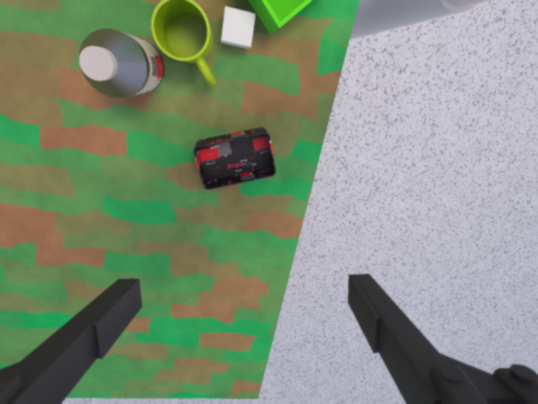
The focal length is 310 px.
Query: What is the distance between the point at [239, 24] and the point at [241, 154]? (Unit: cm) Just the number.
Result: 18.5
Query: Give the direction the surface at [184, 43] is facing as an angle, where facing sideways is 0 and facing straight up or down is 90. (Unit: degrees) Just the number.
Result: 90
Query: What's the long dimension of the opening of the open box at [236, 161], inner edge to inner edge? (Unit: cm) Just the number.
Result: 11.1
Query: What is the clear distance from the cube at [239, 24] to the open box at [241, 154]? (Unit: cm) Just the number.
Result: 11.3
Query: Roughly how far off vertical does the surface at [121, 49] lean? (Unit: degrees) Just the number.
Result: 34
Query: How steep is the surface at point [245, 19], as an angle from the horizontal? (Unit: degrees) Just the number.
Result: 0
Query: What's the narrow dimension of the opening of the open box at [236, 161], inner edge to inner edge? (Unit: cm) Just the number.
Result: 6.7
